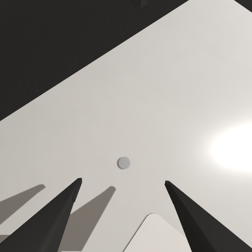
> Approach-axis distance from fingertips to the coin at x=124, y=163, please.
5.1cm more.
